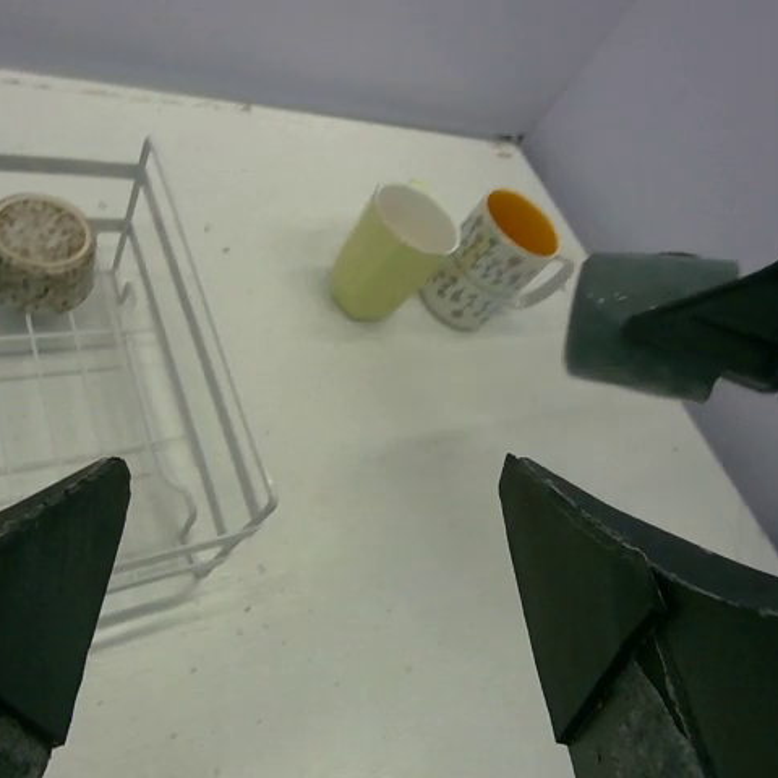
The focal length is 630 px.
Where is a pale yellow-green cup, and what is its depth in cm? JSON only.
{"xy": [389, 252], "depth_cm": 51.4}
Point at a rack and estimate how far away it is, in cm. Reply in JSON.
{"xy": [4, 397], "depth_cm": 41.2}
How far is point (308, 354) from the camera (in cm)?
54.7
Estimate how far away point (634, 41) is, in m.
0.831
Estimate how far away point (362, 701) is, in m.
0.415
